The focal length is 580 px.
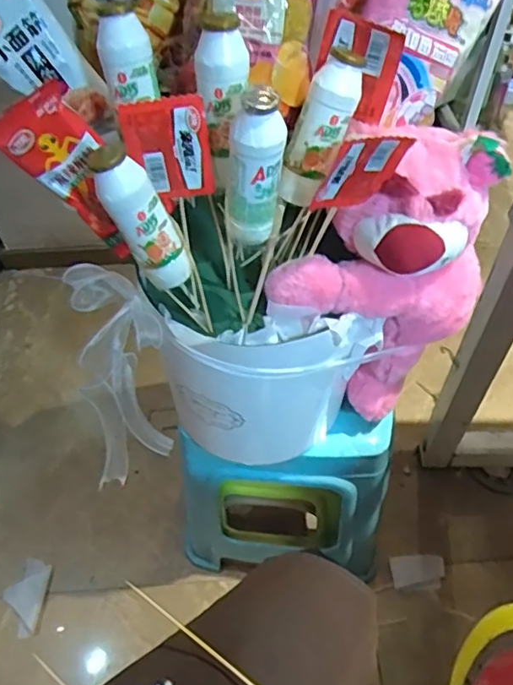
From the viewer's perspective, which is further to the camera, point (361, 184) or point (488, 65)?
point (488, 65)

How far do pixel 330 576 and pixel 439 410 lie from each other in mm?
555

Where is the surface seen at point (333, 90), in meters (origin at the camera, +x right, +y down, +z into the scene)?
(0.055, -0.178, 0.412)

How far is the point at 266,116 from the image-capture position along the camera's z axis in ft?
1.221

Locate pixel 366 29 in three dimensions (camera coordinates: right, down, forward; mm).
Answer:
(81, -230, 430)

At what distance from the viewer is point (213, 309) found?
51.4 centimetres

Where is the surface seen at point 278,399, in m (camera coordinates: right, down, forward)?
(0.024, 0.065, 0.656)

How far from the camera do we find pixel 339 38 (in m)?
0.439

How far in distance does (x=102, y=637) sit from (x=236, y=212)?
0.891 m

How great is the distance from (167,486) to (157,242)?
80.6cm

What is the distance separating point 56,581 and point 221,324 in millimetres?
751

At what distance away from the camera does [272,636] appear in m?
0.490

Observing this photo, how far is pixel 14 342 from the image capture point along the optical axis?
1.310m

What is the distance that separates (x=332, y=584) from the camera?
50.3 centimetres

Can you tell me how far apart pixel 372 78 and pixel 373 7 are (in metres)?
0.051

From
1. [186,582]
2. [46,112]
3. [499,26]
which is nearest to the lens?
[46,112]

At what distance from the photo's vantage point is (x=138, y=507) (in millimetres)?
1046

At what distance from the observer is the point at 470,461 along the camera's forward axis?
3.608ft

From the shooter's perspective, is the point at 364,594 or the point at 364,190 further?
the point at 364,594

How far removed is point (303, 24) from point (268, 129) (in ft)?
0.341

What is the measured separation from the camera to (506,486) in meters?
1.109

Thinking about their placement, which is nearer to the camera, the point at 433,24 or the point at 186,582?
the point at 433,24

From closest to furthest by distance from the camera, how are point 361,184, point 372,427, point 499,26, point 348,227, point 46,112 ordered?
point 46,112
point 361,184
point 348,227
point 372,427
point 499,26
